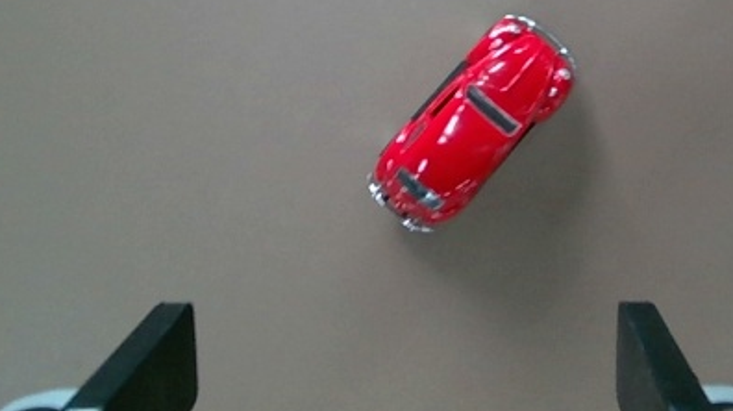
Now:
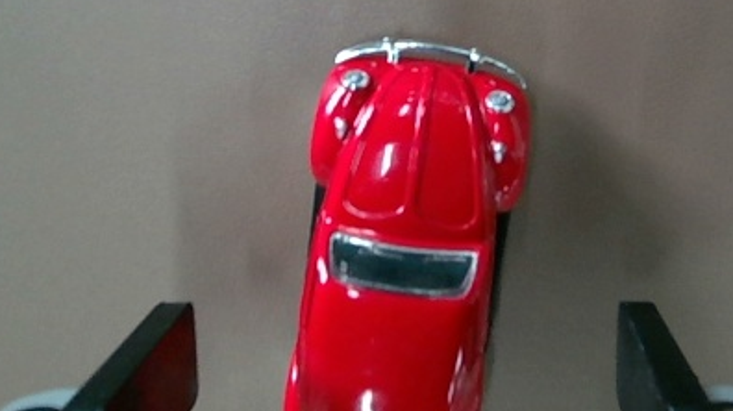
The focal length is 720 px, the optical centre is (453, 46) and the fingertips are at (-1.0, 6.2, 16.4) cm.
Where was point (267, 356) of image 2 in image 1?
[381, 129]
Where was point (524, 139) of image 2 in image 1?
[564, 96]
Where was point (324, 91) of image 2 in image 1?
[493, 26]
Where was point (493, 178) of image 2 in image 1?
[543, 102]
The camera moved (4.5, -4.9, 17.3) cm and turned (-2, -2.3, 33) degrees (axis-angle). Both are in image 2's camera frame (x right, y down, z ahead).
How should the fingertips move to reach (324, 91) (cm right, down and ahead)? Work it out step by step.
In image 1: (493, 26)
Lens distortion: small
Corrected for the turn = (493, 26) rotated by (2, 2.3, -33) degrees = (496, -25)
Parallax in x = 496 - 324 = 172 px
Pixels from centre = 496 - 453 = 43 px
Depth = (focal length · move right - pixels from centre · move ahead) / parallax = (720 · 4.5 - 43 · 17.3) / 172 = (3240 - 743.9) / 172 = 2496.1 / 172 = 14.5 cm
Right of the camera = (x - centre x) · depth / focal length = (324 - 453) · 14.5 / 720 = -2.6 cm
Down from the camera = (y - centre y) · depth / focal length = (91 - 46) · 14.5 / 720 = 0.9 cm
Offset = (right, down, depth) - fingertips = (-2.6, 0.9, 14.5) - (-1.0, 6.2, 16.4) = (-1.6, -5.3, -1.9) cm
Between the fingers? no
